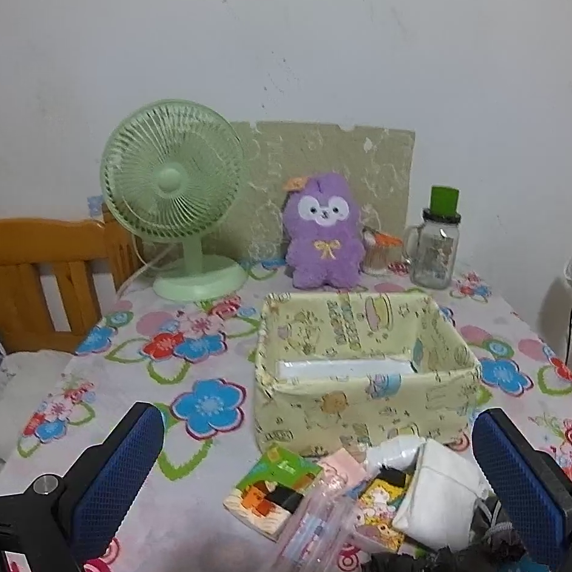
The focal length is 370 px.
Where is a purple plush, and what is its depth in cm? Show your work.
Pixel: (321, 218)
Endpoints: (288, 234), (360, 228)
Apparent span = sqrt((360 - 288)^2 + (234 - 228)^2) = 72 px
Actual span ≈ 13.0 cm
Depth = focal length * actual span / apparent span = 370 * 13.0 / 72 = 66.8 cm
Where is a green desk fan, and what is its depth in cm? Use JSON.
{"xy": [173, 164], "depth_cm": 45.7}
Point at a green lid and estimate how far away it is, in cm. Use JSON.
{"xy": [442, 196], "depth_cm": 61.3}
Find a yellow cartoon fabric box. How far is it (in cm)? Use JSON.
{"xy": [321, 333], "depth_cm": 43.3}
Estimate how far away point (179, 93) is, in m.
0.60
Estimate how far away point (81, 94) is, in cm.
56.8
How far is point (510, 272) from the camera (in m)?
0.84
